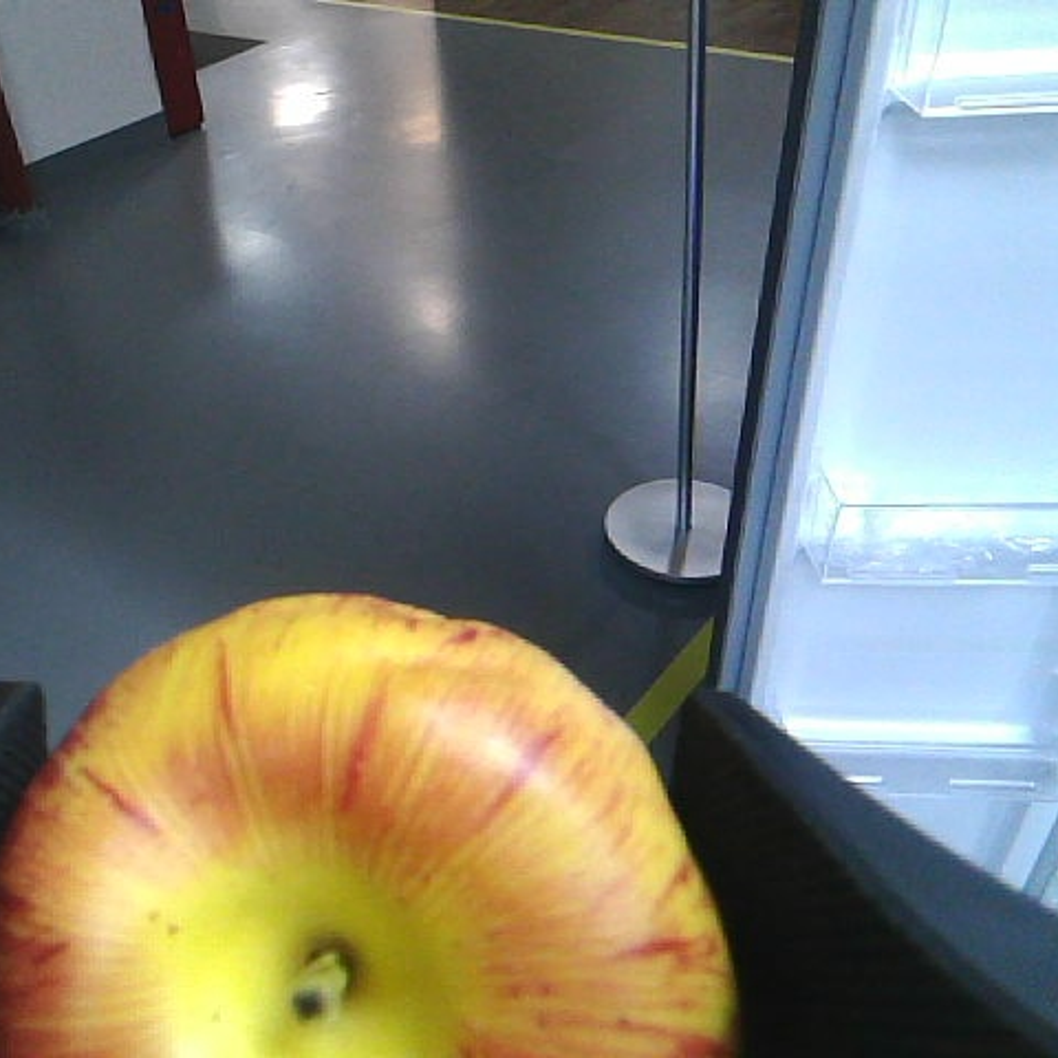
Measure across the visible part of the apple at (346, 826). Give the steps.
Physical size ≈ 5.9 cm
Endpoints: (12, 826), (677, 826)
Size in pixels = 677 - 12 = 665 px
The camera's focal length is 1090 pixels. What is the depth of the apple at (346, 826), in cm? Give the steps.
Depth = focal length * physical size / size in pixels = 1090 * 5.9 / 665 = 9.7 cm
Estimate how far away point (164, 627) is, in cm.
190.2
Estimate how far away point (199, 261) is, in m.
3.10
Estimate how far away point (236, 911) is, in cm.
9.4
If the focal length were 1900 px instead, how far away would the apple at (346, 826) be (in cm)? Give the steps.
Depth = focal length * physical size / size in pixels = 1900 * 5.9 / 665 = 16.9 cm
